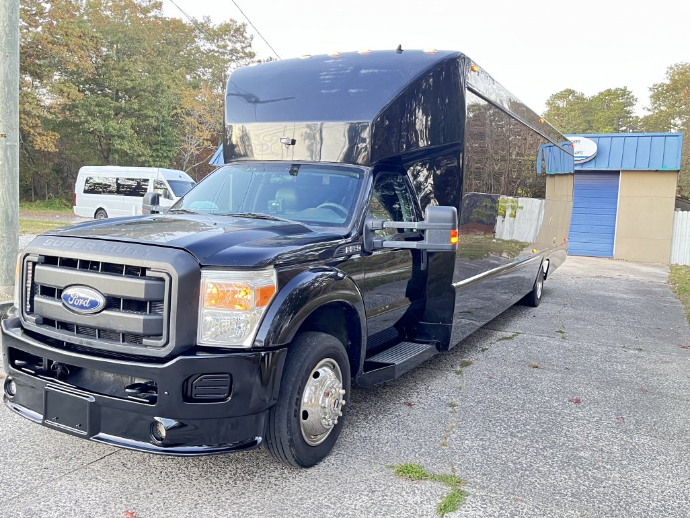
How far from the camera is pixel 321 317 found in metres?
3.84

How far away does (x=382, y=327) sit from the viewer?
474 cm

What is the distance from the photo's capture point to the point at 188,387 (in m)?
3.04

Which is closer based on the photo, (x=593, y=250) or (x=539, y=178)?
(x=539, y=178)

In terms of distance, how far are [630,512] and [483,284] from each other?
3.40 meters

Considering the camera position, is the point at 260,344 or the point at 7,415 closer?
the point at 260,344

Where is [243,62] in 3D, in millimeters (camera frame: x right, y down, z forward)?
(-7300, -14190, 42403)

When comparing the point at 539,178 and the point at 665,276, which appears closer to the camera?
the point at 539,178

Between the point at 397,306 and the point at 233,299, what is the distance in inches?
82.7

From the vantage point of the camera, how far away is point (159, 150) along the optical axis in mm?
35555

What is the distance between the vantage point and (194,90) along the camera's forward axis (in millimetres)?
37142

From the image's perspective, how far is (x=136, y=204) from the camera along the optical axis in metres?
22.8

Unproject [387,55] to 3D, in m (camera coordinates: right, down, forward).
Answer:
(0.36, -1.76, 5.11)

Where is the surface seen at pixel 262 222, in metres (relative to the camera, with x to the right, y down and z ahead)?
(-0.56, -0.25, 4.04)

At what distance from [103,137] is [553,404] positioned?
33732 millimetres

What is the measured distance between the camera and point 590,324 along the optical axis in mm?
8981

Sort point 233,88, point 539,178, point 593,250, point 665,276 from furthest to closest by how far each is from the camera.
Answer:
point 593,250
point 665,276
point 539,178
point 233,88

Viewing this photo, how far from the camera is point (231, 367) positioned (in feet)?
10.1

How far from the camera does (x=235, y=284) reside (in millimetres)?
3114

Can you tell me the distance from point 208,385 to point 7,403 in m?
1.45

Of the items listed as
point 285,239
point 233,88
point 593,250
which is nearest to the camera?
point 285,239

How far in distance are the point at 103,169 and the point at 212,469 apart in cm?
2295

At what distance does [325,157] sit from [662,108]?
58.7 m
